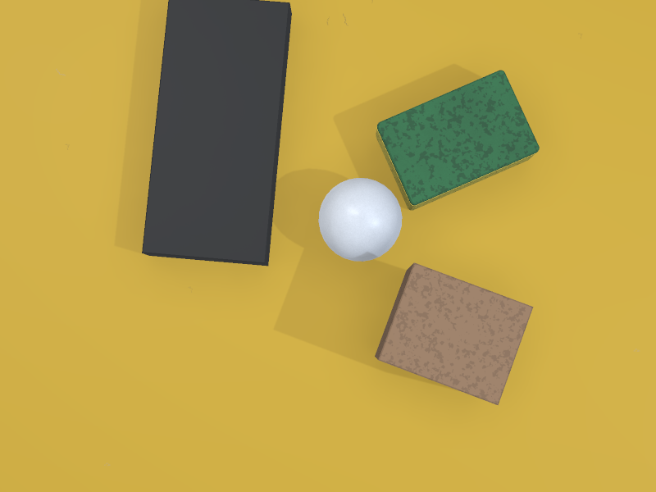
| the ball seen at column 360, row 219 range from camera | 0.604 metres |
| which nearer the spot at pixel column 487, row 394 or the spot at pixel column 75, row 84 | the spot at pixel column 487, row 394 |
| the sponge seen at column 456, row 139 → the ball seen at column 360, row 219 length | 0.089 metres |
